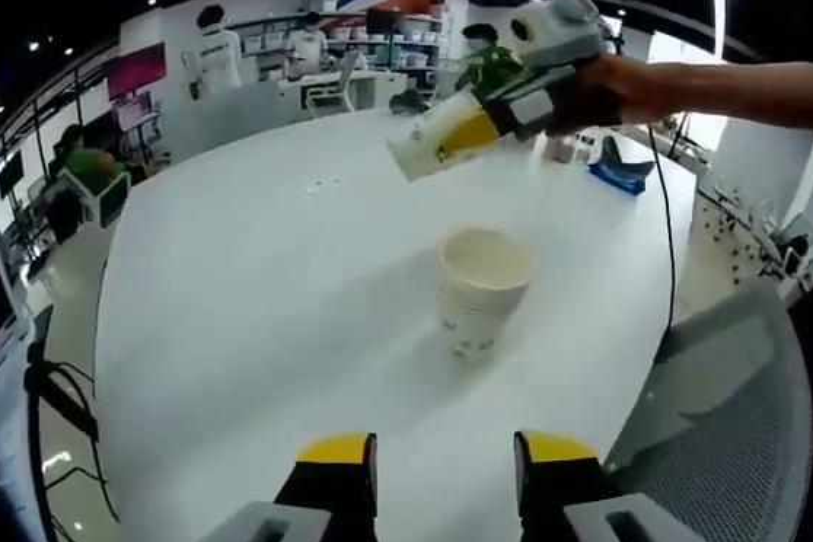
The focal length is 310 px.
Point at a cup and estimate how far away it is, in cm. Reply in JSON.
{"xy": [485, 265], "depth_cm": 25.0}
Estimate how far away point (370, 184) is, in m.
0.549
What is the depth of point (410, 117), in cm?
97.5
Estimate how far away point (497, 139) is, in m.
0.231
